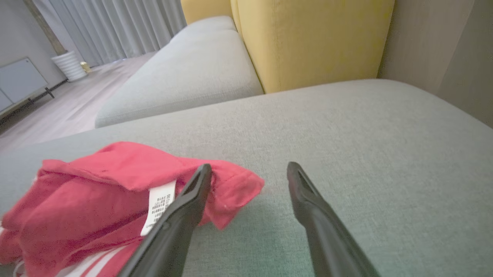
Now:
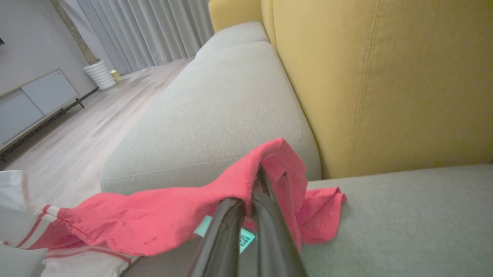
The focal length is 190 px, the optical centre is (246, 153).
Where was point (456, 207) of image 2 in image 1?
[319, 89]
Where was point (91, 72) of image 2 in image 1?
[59, 62]
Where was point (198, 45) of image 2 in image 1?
[171, 36]
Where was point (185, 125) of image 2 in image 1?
[164, 79]
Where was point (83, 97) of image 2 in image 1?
[52, 88]
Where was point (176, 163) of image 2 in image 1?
[159, 101]
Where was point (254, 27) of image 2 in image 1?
[223, 20]
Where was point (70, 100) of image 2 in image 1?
[39, 89]
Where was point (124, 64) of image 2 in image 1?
[95, 56]
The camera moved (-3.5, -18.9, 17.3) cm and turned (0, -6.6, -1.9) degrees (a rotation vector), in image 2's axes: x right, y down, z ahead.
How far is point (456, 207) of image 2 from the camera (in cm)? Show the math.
In image 1: (319, 89)
Lens distortion: too large to triangulate
Estimated depth ≈ 20.0 cm
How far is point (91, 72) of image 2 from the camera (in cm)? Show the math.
In image 1: (59, 62)
Lens distortion: too large to triangulate
Estimated depth ≈ 271.7 cm
